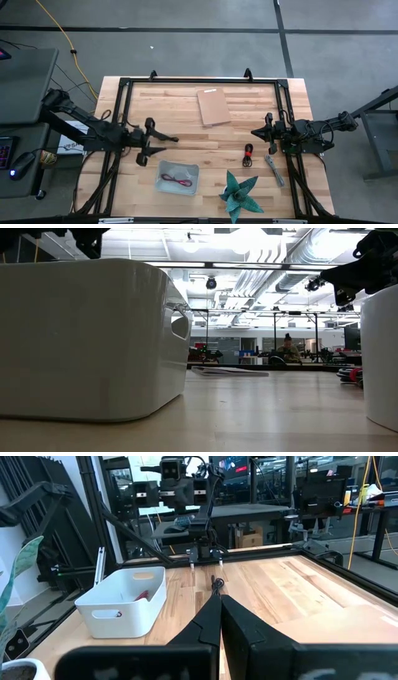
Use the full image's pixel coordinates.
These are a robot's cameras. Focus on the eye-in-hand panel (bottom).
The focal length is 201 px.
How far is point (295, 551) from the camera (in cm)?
76.6
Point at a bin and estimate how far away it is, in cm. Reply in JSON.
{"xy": [124, 611], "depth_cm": 37.2}
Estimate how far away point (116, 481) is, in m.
3.26
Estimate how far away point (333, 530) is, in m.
3.58
